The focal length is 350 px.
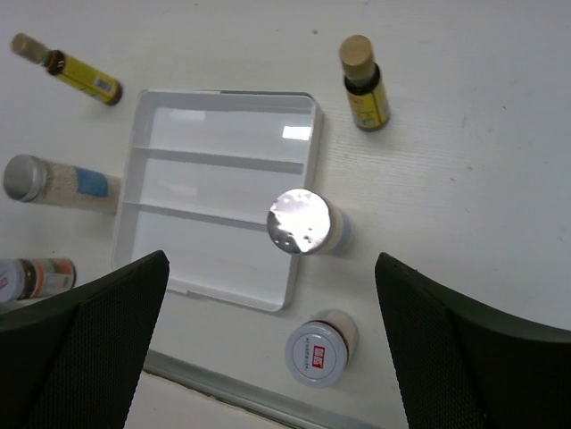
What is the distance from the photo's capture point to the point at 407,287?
4.29 inches

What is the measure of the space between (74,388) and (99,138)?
0.587 m

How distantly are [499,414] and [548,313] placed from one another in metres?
0.377

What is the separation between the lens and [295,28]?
1.575ft

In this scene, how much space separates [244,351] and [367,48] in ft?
1.262

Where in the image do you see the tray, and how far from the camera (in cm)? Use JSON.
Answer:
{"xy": [214, 188], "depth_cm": 49.4}

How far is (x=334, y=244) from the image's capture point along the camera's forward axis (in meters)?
0.333

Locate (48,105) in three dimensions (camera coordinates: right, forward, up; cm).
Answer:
(-43.0, 62.7, 20.8)

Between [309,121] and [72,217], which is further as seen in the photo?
[72,217]

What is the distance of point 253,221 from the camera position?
46.7cm

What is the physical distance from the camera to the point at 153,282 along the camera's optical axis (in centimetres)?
13.4

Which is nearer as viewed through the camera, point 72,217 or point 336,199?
point 336,199

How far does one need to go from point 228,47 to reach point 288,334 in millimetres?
415

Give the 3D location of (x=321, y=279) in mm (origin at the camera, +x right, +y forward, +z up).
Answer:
(45, 440, -75)

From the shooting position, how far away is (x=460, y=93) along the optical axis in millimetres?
404

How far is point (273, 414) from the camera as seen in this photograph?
44.8 cm

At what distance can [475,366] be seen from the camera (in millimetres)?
70

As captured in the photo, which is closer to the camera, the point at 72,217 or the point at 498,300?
the point at 498,300
